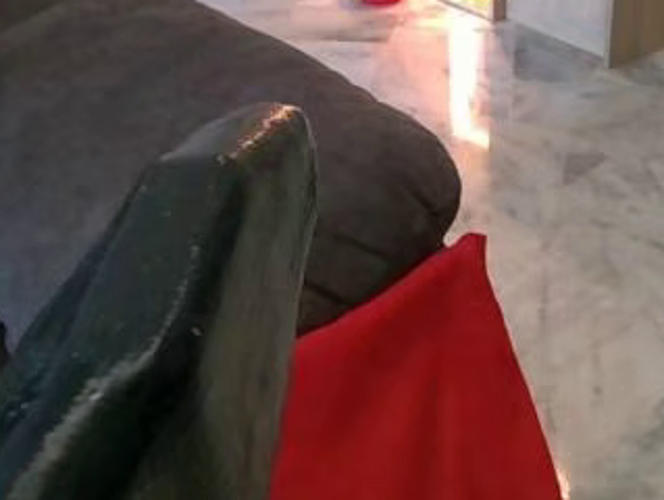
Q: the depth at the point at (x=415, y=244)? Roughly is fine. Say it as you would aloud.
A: Four hundred sixty-one millimetres
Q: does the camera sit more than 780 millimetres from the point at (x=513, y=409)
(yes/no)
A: No
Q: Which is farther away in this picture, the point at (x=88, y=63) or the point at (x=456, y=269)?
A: The point at (x=88, y=63)
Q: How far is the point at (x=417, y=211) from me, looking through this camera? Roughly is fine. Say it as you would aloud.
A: Four hundred sixty-one millimetres
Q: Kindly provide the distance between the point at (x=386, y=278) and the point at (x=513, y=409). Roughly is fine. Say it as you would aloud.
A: One hundred eleven millimetres
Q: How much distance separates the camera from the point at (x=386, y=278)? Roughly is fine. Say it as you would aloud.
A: Four hundred fifty-one millimetres
